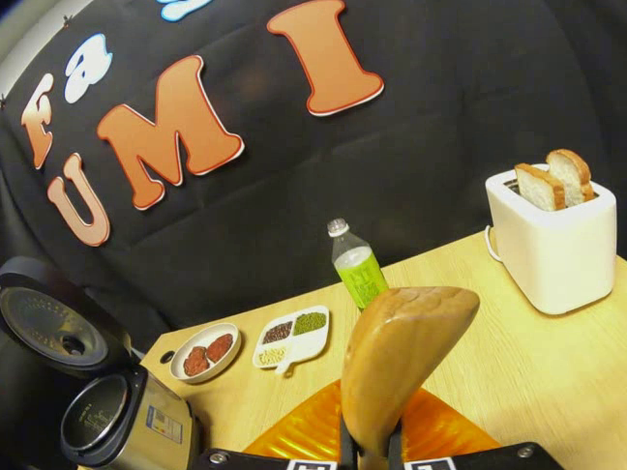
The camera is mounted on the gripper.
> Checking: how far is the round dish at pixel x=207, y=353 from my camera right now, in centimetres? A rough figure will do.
Roughly 59cm from the viewpoint.
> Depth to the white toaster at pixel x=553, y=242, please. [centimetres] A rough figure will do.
It's 24cm away.
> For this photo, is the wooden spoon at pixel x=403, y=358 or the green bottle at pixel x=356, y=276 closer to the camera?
Looks like the wooden spoon.
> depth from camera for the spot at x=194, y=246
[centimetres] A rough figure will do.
About 72cm from the camera.
